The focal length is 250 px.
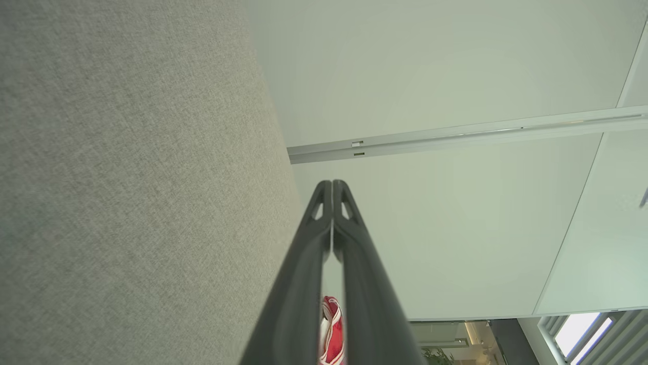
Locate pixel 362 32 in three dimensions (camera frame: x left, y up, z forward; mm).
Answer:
(-94, 355, 620)

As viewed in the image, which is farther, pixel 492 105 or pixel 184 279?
pixel 492 105

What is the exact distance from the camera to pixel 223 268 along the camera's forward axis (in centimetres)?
22.6

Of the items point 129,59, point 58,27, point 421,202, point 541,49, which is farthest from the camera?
point 421,202

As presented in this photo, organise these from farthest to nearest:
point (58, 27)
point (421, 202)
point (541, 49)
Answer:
1. point (421, 202)
2. point (541, 49)
3. point (58, 27)

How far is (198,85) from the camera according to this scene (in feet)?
0.706

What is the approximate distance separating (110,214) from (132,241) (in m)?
0.022

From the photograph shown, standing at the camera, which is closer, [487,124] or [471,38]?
[471,38]

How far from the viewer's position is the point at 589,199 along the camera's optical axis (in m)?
0.770

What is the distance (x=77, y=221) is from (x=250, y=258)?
0.174m

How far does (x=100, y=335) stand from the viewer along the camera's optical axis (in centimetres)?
12.6

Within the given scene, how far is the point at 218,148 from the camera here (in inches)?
9.31

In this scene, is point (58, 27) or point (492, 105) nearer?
point (58, 27)

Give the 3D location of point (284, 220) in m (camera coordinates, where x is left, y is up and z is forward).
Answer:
(0.062, -0.074, 0.383)

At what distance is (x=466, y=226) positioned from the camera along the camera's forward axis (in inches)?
35.08

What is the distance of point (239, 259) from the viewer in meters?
0.252

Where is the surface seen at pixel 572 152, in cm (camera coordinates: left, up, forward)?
(-72.7, 5.9, 69.6)

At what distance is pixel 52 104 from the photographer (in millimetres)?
113

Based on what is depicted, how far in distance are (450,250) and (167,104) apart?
1050 millimetres

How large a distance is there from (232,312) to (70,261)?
15.4 centimetres

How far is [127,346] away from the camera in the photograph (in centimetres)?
14.0

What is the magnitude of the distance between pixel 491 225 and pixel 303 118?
0.761 meters

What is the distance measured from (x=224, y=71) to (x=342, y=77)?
0.478m
